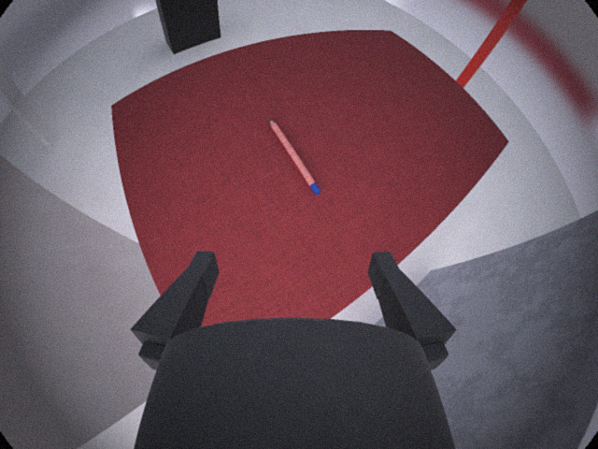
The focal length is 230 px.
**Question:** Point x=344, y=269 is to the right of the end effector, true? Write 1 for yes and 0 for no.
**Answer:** 1

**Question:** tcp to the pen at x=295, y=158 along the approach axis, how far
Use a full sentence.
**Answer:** In the gripper's forward direction, the gap from the tips to the pen at x=295, y=158 measures 0.214 metres.

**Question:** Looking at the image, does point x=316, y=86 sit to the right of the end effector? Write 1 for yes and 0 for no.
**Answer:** 1

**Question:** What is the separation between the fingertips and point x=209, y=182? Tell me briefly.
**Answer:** Measured from the fingertips, point x=209, y=182 is 0.217 metres away.

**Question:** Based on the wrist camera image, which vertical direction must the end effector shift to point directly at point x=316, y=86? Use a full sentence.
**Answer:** For the jaws to point directly at point x=316, y=86, the camera frame direction is up.

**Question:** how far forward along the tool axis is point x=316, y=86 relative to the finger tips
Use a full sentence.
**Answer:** Along the gripper's pointing direction, point x=316, y=86 lies ahead of the fingertips by 0.351 metres.

